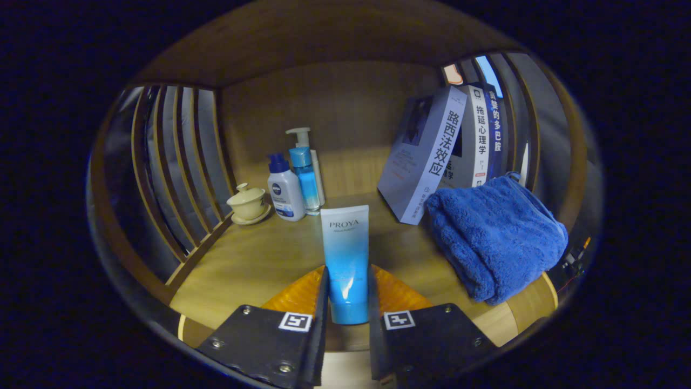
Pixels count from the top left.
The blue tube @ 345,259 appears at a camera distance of 13 cm.
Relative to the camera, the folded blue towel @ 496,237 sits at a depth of 12 cm.
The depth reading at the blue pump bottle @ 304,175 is 30 cm.
